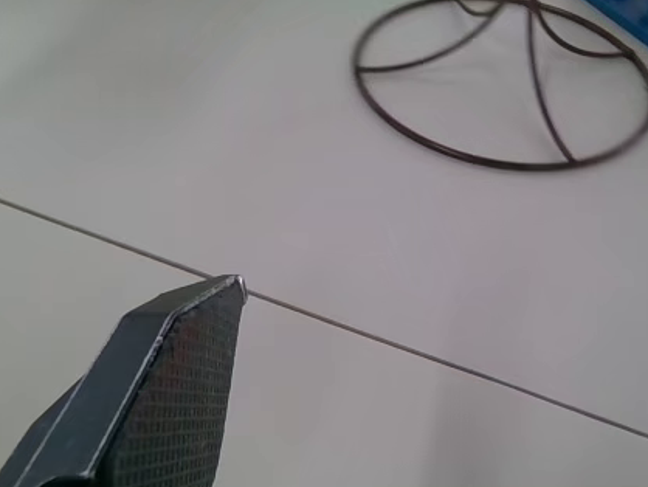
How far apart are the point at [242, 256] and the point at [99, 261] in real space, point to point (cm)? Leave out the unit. 5
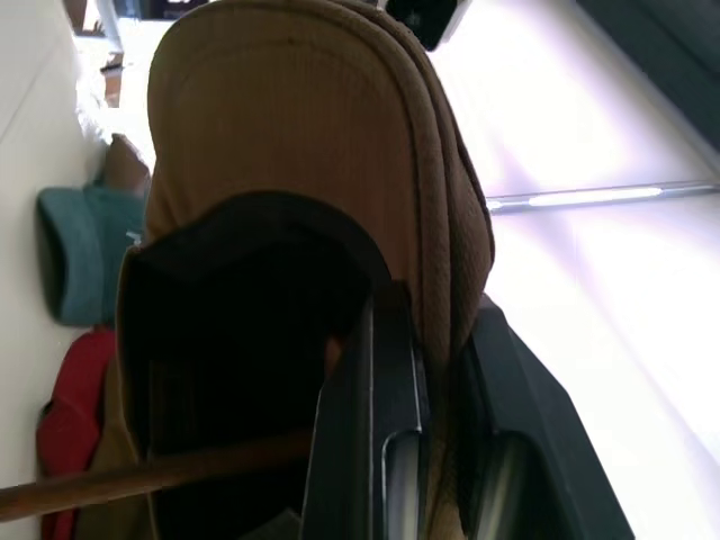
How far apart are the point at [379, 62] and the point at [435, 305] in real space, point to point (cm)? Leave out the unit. 5
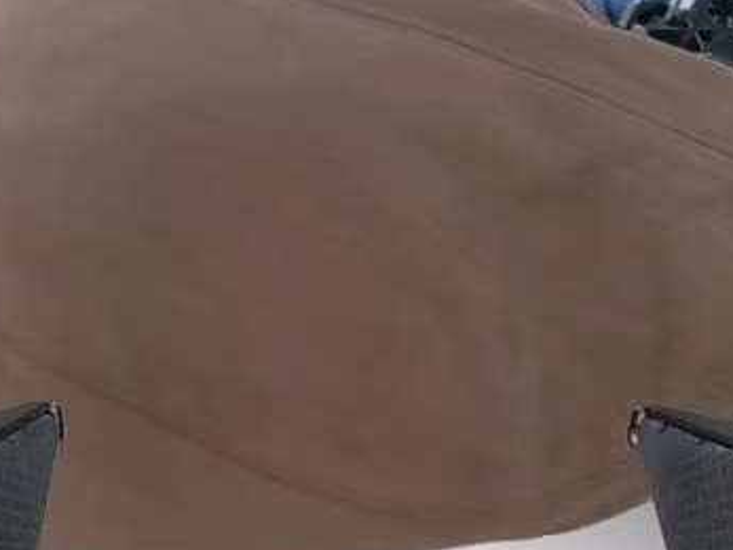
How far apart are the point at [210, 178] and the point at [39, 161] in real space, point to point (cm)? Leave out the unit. 4
